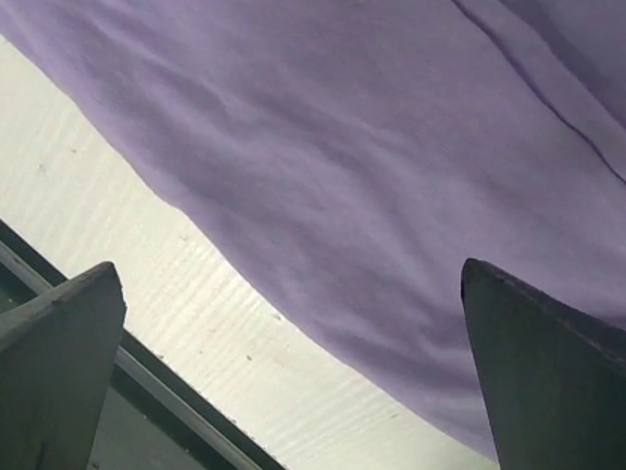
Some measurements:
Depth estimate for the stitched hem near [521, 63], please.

About 6.0 in.

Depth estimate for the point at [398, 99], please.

About 6.6 in.

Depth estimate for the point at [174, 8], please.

About 6.9 in.

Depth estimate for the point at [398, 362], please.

About 8.6 in.

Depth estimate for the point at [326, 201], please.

About 7.6 in.

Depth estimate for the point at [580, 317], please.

About 4.2 in.

